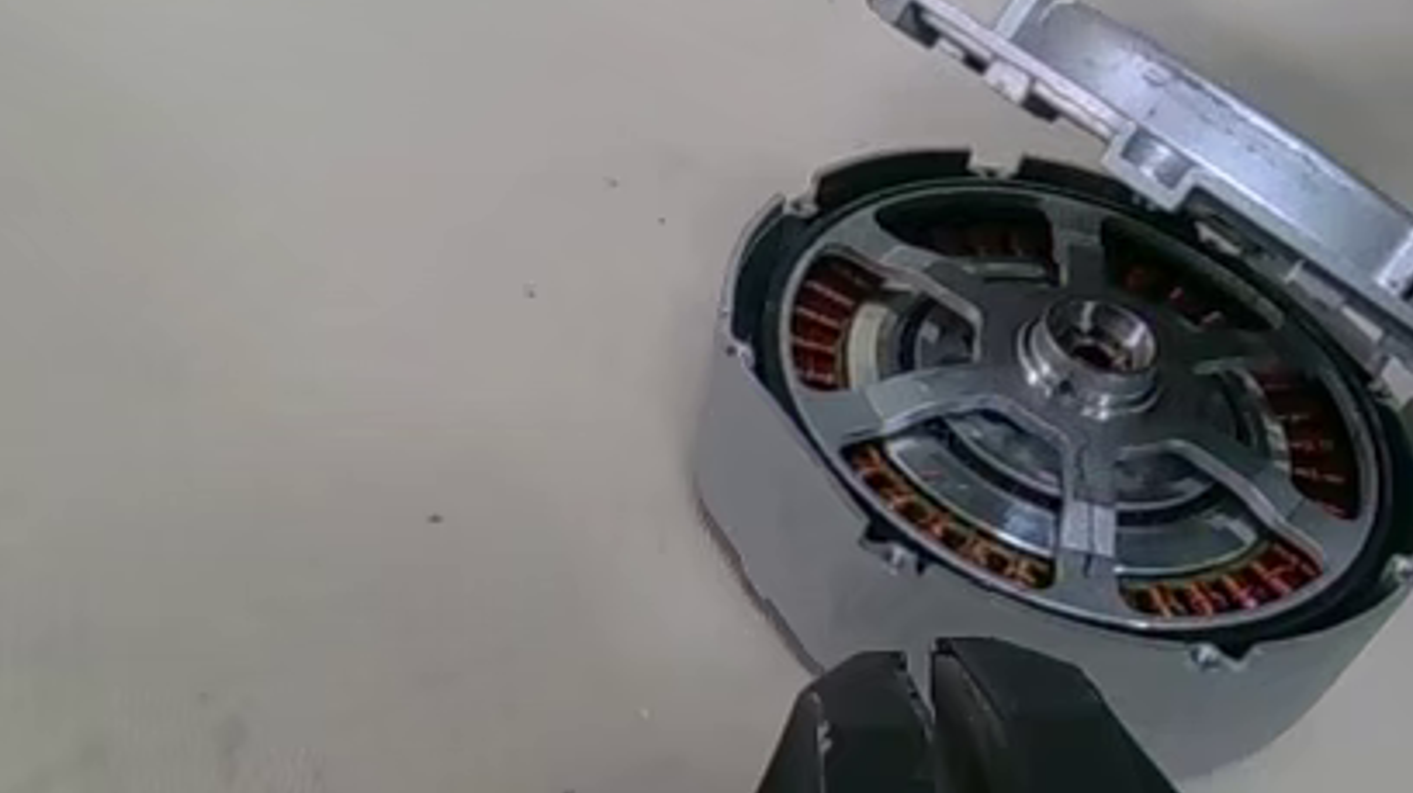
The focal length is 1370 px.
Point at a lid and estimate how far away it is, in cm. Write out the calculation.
Pixel: (1189, 143)
Endpoints: (1201, 224), (1272, 122)
Apparent span = sqrt((1272 - 1201)**2 + (224 - 122)**2) = 124 px
Physical span ~ 1.1 cm
Depth = focal length * physical span / apparent span = 1370 * 1.1 / 124 = 12.2 cm
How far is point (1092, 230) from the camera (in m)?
0.180
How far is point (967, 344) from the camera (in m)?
0.163
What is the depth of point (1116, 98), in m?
0.133
